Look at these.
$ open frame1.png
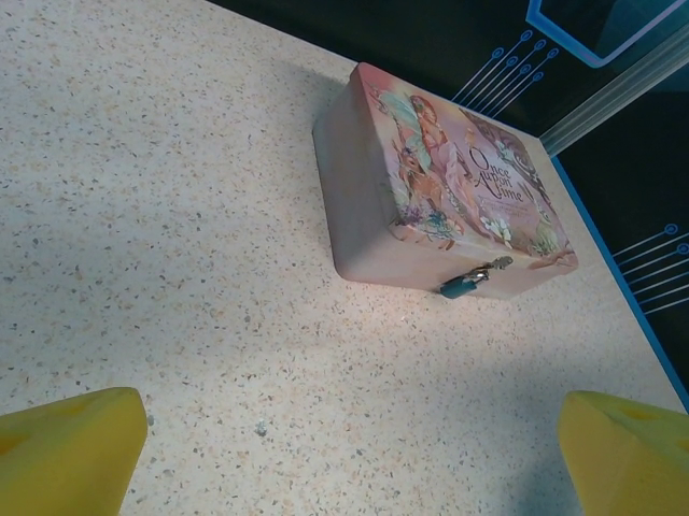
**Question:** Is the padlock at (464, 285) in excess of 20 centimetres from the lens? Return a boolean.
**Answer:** True

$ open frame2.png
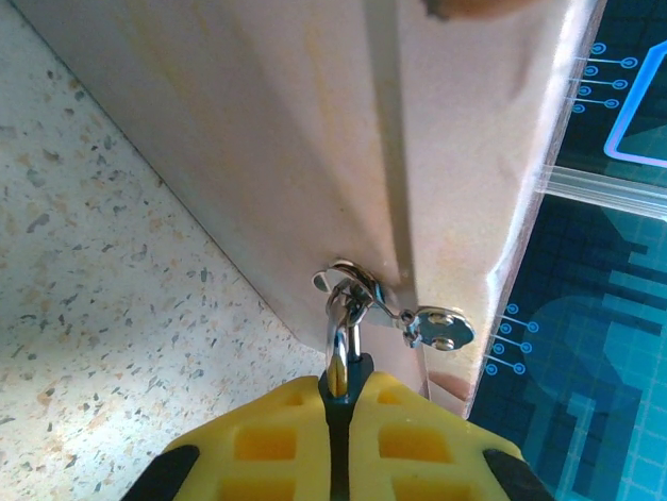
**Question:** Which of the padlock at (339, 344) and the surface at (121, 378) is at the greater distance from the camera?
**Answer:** The surface at (121, 378)

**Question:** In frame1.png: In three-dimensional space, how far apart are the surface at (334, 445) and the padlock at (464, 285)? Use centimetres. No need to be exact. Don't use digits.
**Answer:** Eighteen centimetres

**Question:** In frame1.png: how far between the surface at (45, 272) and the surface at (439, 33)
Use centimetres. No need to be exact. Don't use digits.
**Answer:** Fifty-six centimetres

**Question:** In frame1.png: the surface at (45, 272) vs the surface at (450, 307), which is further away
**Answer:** The surface at (450, 307)

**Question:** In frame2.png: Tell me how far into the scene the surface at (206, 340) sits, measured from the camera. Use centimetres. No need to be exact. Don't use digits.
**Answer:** Fifteen centimetres

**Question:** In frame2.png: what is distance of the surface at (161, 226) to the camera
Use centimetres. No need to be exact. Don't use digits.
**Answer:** Eleven centimetres

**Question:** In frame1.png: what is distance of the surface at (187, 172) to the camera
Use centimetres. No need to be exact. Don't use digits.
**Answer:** Thirty-two centimetres

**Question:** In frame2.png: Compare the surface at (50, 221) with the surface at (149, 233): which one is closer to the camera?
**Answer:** The surface at (50, 221)

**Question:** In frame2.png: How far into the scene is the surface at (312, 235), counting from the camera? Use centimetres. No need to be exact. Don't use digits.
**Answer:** Nine centimetres

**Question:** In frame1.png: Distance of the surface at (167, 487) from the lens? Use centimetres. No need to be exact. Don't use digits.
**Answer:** Twenty-one centimetres

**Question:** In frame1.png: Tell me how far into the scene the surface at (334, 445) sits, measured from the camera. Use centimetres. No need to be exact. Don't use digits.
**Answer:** Twenty-eight centimetres

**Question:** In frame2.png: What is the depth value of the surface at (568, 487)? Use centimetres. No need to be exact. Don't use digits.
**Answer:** Sixty centimetres

